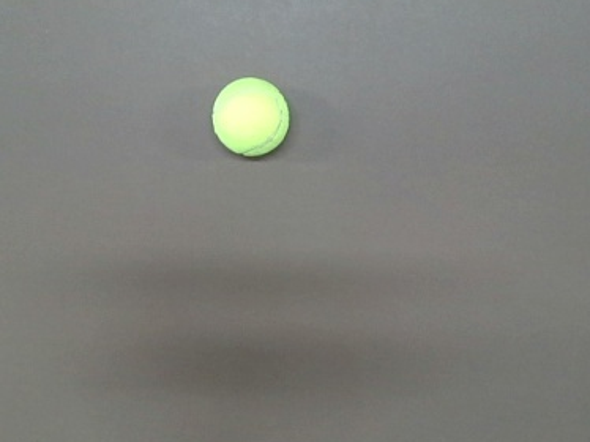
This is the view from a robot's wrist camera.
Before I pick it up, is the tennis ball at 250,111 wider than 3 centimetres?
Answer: yes
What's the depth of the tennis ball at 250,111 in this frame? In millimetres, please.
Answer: 509 millimetres
